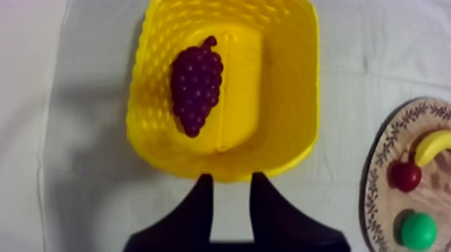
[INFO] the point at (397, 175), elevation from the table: 1.1 inches
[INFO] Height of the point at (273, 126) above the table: 1.1 inches
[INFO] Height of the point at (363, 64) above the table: 0.0 inches
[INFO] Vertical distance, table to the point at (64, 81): 0.0 inches
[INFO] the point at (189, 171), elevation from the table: 4.4 inches
